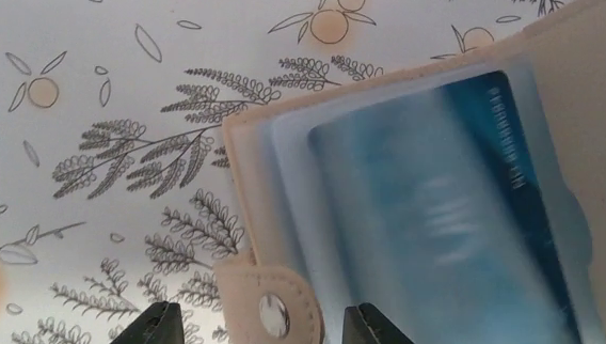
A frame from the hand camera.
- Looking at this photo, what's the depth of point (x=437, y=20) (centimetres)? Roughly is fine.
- 15 centimetres
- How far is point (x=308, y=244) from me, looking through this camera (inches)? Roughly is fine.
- 5 inches
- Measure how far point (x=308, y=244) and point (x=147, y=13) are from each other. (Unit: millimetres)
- 83 millimetres
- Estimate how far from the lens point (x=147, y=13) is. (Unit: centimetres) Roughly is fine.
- 13 centimetres
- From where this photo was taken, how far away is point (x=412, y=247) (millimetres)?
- 124 millimetres
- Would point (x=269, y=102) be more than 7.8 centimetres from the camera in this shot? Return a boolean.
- true
